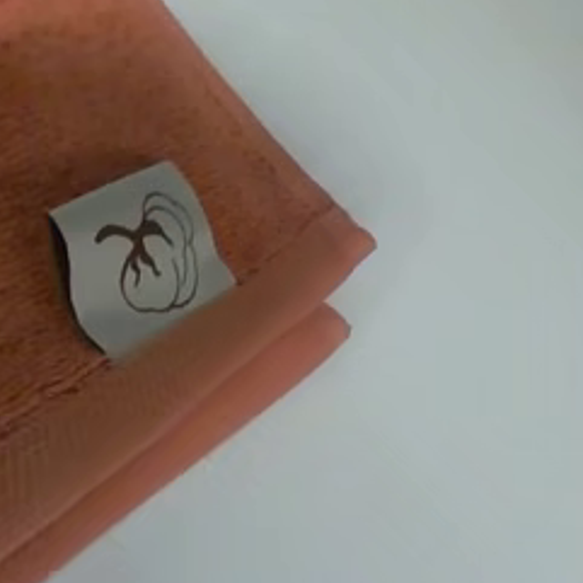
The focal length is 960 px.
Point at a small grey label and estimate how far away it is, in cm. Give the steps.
Pixel: (143, 260)
Edge pixels: (104, 187), (168, 328)
Span in pixels = sqrt((168 - 104)**2 + (328 - 187)**2) = 155 px
Actual span ~ 3.3 cm
Depth = focal length * actual span / span in pixels = 960 * 3.3 / 155 = 20.4 cm
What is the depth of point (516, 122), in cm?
42.6
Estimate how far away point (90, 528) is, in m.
0.18
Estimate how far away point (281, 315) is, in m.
0.23
